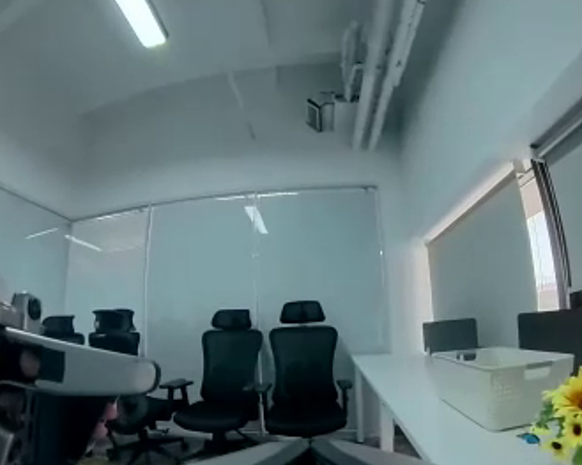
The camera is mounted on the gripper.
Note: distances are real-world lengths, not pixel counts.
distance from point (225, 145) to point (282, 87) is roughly 3.1 feet
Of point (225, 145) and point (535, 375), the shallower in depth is point (535, 375).
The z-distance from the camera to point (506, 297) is 3.5 feet.
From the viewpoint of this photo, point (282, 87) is 10.1 feet away.
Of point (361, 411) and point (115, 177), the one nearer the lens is point (361, 411).
